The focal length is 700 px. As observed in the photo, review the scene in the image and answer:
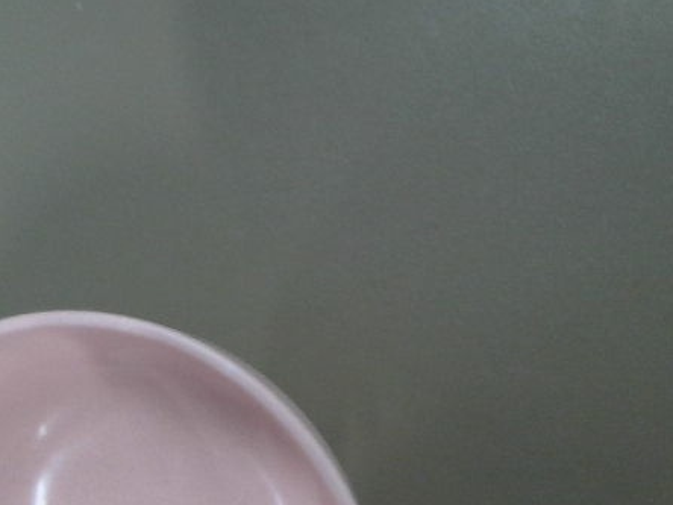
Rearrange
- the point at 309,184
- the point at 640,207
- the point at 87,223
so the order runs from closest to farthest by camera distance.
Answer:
the point at 640,207 < the point at 309,184 < the point at 87,223

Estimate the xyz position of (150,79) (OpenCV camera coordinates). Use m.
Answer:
(-0.067, -0.063, 0.251)

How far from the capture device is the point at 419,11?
0.227m

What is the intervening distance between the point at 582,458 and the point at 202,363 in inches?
4.64

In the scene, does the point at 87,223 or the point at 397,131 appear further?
the point at 87,223

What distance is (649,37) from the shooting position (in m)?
0.211

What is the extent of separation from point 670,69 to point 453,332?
0.335ft

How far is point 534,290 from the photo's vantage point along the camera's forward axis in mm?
219

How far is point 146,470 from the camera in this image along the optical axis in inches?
8.04

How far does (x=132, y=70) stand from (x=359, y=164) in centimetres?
9.3

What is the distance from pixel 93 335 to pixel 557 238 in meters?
0.140

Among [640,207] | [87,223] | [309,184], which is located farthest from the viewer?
[87,223]

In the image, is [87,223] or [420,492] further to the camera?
[87,223]

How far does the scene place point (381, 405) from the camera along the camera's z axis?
0.756 ft

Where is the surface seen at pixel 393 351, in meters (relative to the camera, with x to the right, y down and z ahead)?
(0.018, 0.032, 0.230)

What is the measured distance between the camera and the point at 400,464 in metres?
0.229

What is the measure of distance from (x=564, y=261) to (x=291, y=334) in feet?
0.299

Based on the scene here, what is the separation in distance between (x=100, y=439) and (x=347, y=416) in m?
0.078

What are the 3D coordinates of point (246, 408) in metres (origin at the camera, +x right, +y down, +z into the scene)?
(-0.025, 0.044, 0.198)

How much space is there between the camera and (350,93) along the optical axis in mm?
233

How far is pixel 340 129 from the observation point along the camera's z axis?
234 mm

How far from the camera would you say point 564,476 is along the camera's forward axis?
217 mm
